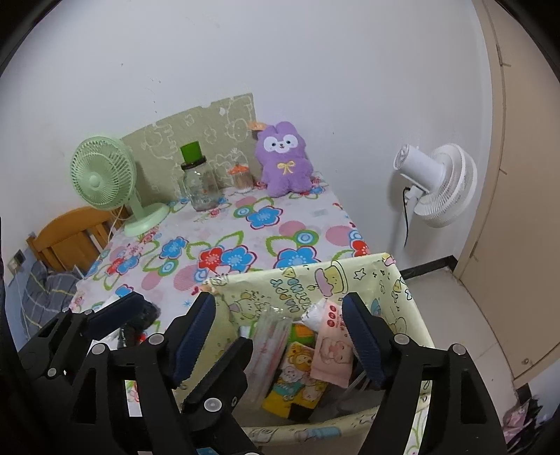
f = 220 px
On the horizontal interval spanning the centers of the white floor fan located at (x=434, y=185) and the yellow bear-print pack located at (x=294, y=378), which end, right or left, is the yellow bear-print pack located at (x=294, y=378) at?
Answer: left
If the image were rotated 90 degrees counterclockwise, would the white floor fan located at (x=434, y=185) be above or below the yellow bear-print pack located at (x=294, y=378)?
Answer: above
